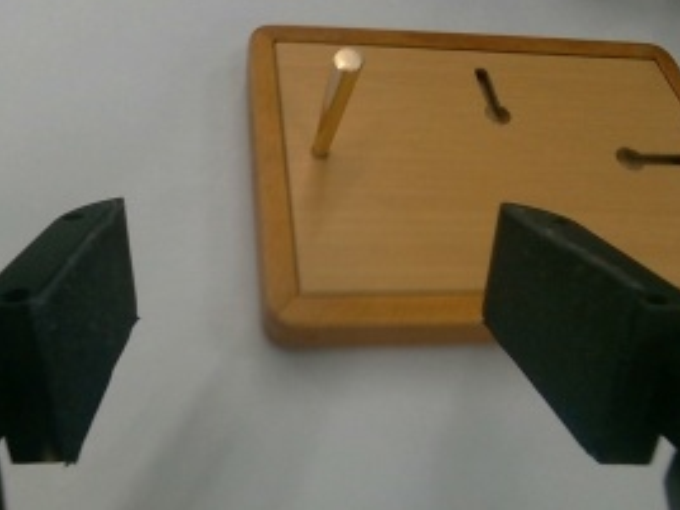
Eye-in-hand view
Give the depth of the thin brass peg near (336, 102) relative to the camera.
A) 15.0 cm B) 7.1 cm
A) 15.0 cm
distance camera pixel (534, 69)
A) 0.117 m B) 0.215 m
B) 0.215 m
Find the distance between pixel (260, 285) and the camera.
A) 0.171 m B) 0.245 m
A) 0.171 m
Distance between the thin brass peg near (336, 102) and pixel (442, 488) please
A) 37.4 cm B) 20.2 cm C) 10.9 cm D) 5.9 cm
C) 10.9 cm
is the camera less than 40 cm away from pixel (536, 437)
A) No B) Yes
B) Yes
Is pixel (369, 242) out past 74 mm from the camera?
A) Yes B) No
A) Yes
